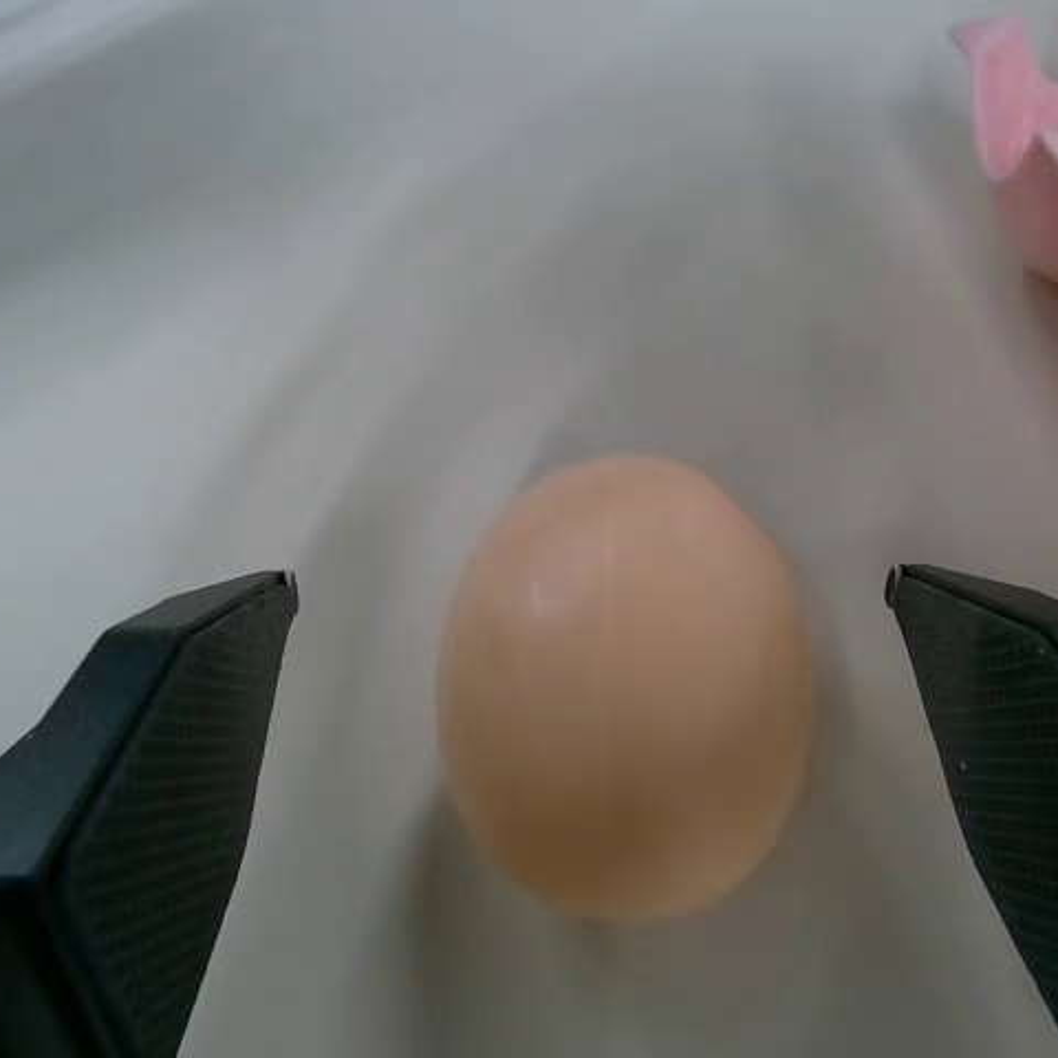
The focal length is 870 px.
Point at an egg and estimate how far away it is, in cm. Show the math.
Location: (624, 673)
Edges: (627, 457), (627, 920)
Span in pixels = 920 - 457 = 463 px
Actual span ~ 4.9 cm
Depth = focal length * actual span / span in pixels = 870 * 4.9 / 463 = 9.2 cm
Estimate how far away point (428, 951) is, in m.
0.098
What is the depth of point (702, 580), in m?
0.091
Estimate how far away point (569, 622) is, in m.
0.087
